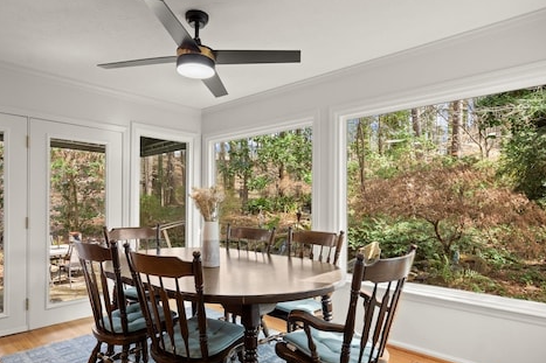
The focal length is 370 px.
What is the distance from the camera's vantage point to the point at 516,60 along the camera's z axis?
276cm

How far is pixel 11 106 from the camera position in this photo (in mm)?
3435

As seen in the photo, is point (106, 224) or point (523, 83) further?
point (106, 224)

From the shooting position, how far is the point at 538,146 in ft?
9.38

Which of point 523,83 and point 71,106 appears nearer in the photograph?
point 523,83

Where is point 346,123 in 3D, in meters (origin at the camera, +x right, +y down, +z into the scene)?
(0.73, -0.58, 3.79)

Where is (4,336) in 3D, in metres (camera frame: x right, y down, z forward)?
(-2.50, 1.44, 3.28)

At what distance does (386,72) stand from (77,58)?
2.76m

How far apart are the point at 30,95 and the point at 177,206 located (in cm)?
209

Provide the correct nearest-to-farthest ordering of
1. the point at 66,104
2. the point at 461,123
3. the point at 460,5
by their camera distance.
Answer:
the point at 460,5
the point at 461,123
the point at 66,104

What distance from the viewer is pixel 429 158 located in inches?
133

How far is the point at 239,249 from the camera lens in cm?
331

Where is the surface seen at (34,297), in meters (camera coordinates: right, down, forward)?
(-2.35, 1.14, 3.51)

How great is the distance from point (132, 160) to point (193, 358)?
3053 mm

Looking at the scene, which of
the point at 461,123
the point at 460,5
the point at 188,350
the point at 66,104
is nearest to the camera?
the point at 188,350

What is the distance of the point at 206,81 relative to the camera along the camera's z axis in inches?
102

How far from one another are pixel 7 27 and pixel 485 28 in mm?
3509

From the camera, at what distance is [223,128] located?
485cm

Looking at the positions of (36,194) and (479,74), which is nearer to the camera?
(479,74)

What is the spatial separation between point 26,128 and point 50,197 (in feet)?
2.32

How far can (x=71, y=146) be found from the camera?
386 cm

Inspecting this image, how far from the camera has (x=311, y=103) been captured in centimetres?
395

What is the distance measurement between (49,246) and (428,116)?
12.7ft
